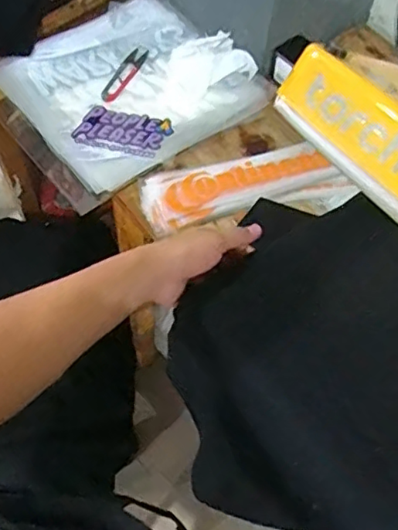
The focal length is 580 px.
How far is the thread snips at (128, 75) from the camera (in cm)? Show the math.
Edges: (143, 48), (102, 100)
True span: about 10.1 cm
Apparent span = sqrt((143 - 102)^2 + (100 - 48)^2) = 66 px
Depth = focal length * true span / apparent span = 580 * 10.1 / 66 = 88.8 cm
